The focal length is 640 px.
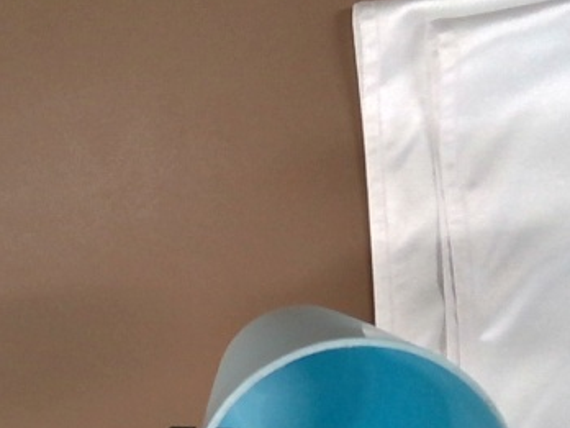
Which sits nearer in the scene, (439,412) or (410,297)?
(439,412)

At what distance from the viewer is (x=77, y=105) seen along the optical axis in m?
0.38

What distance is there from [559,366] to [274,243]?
0.19 meters

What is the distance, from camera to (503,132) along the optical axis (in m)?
0.38

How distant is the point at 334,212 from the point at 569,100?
149mm

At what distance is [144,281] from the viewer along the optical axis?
0.39m

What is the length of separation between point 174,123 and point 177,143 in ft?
0.04

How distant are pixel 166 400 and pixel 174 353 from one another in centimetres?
3.2

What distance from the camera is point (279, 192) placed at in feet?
1.27

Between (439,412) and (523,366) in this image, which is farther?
(523,366)

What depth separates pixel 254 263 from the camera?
390mm

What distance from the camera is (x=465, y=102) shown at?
0.38 m

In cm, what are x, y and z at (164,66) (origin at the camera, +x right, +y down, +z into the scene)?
(-7.3, -8.9, 38.3)

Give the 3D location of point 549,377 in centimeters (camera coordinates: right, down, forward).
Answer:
(16.1, 10.0, 39.3)

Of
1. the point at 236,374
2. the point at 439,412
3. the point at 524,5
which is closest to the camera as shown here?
the point at 236,374

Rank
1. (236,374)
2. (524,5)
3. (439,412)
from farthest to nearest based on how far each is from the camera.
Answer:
(524,5) > (439,412) > (236,374)

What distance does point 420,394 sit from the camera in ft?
0.68

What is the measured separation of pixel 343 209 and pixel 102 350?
0.17m

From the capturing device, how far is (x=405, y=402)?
0.21 meters

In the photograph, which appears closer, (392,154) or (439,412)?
(439,412)

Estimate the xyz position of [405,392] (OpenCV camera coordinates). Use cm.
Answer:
(4.0, 6.0, 21.3)

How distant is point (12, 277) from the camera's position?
38.9 centimetres

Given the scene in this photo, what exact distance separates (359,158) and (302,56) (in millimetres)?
69
